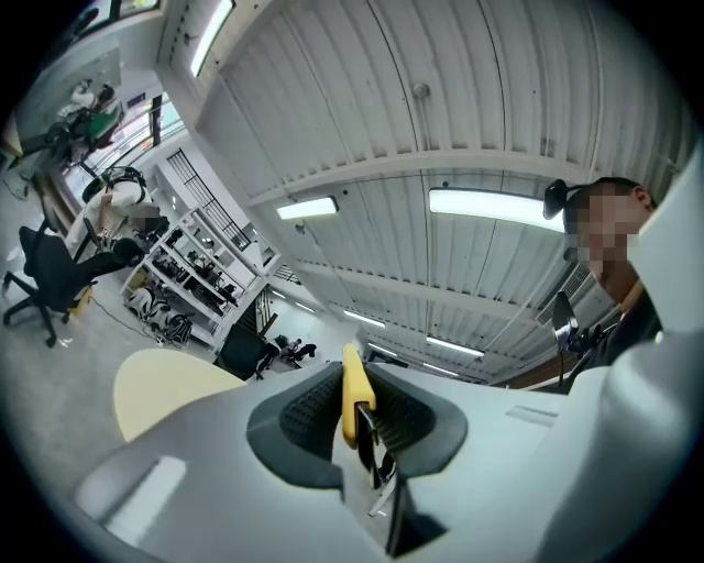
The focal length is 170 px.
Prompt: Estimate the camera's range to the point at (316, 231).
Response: About 9.5 ft

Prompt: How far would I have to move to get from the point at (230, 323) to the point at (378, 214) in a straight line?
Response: About 11.6 ft

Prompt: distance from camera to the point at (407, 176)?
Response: About 4.5 ft

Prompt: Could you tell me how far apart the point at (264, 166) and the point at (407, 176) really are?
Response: About 7.1 ft

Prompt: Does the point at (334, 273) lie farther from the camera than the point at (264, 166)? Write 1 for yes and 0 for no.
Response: 1

